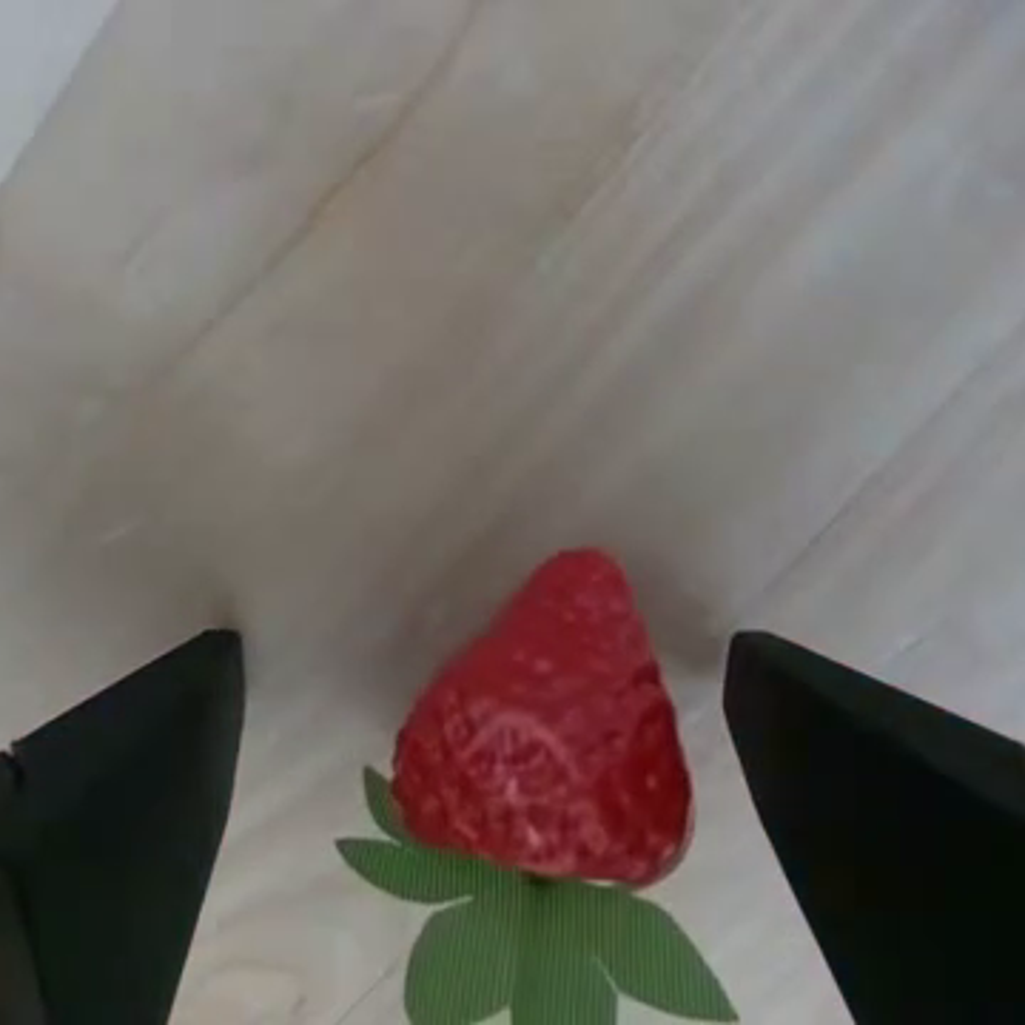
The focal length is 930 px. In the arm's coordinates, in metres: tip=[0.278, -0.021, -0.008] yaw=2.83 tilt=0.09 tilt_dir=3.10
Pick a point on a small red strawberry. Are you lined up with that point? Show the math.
Small red strawberry: pixel (542, 773)
Spot straight below the gripper: (490, 681)
Error right in the picture ~ 0.002 m
Error up in the picture ~ 0.000 m
Picture right, in the arm's axes = (cos(yaw), sin(yaw)) = (cos(2.83), sin(2.83)) = (-0.952, 0.307)
Picture up, in the arm's axes = (-sin(yaw), cos(yaw)) = (-0.307, -0.952)
Move = error right * picture right + error up * picture up = 0.002 * (-0.952, 0.307) + 0.000 * (-0.307, -0.952) = (-0.002, 0.001) m
Goal = tip + move = (0.278, -0.021) + (-0.002, 0.001) = (0.276, -0.020) m
Distance to move = sqrt((-0.002)**2 + 0.001**2) = 0.002 m
Lined up (within 0.02 m)? 0.002 < 0.02, so yes
